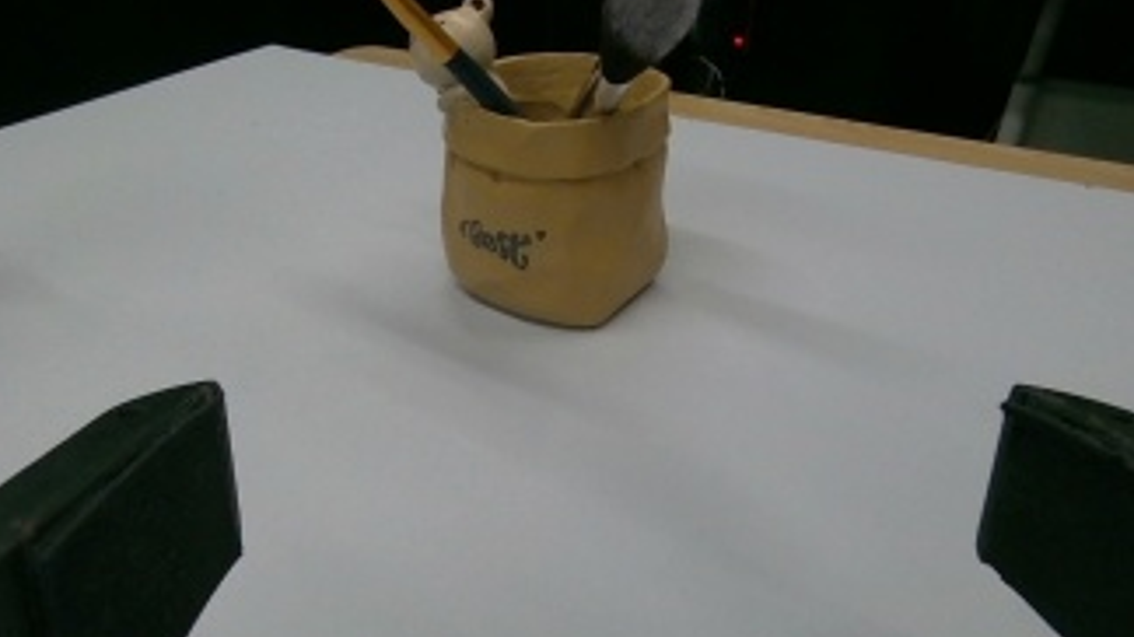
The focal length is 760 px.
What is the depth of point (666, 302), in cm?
28.7
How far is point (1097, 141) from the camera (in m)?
1.382
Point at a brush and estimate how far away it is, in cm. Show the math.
Pixel: (659, 22)
Edges: (602, 28), (673, 48)
Size in pixels = sqrt((673 - 602)^2 + (48 - 28)^2) = 74 px
Real size: about 1.8 cm
Distance = focal length * real size / size in pixels = 760 * 1.8 / 74 = 18.5 cm
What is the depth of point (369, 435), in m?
0.237
